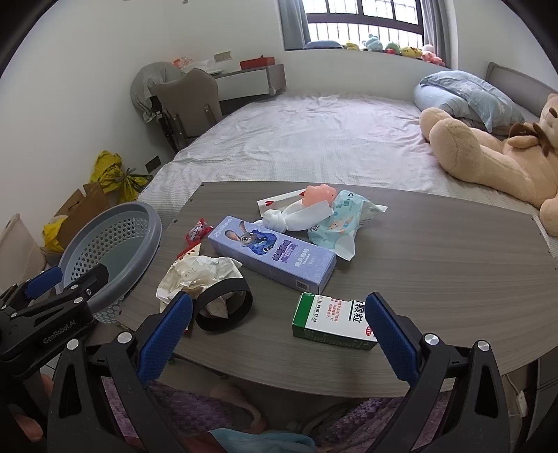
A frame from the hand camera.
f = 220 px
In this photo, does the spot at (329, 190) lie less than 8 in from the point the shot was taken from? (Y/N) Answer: N
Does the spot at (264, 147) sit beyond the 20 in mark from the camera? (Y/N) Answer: Y
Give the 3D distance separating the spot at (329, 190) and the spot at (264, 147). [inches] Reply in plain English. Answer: The vector from the spot at (329, 190) to the spot at (264, 147) has a length of 20.0 in.
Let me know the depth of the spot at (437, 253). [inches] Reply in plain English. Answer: The depth of the spot at (437, 253) is 8.9 in.
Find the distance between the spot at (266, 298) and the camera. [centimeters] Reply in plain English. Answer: In this image, the depth of the spot at (266, 298) is roughly 22.5 cm.
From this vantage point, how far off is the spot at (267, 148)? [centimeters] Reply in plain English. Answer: From the lens, the spot at (267, 148) is about 69.9 cm away.
